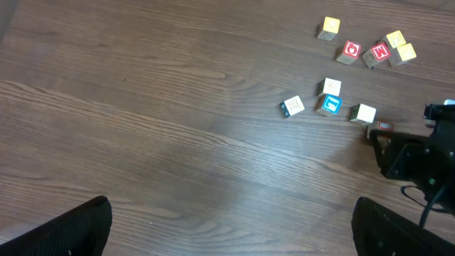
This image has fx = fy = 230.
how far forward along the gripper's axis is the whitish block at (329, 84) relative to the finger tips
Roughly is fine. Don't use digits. fourteen inches
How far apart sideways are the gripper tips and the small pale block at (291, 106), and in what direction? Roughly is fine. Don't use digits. right: five inches
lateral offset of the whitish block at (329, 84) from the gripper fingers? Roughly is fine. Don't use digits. right: seven inches
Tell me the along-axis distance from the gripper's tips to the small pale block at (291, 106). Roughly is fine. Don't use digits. thirteen inches
